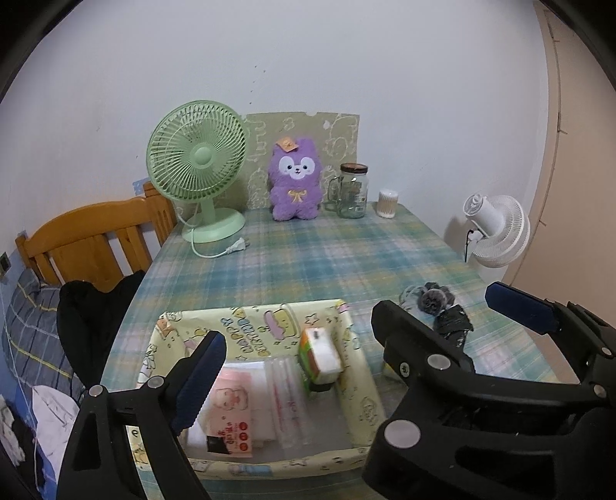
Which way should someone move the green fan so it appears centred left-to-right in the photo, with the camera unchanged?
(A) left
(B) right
B
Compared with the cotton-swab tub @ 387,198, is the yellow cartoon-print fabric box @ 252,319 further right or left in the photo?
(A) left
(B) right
A
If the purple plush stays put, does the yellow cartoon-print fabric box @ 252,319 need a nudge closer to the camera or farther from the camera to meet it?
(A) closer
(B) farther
B
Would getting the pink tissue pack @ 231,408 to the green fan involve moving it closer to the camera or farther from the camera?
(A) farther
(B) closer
A
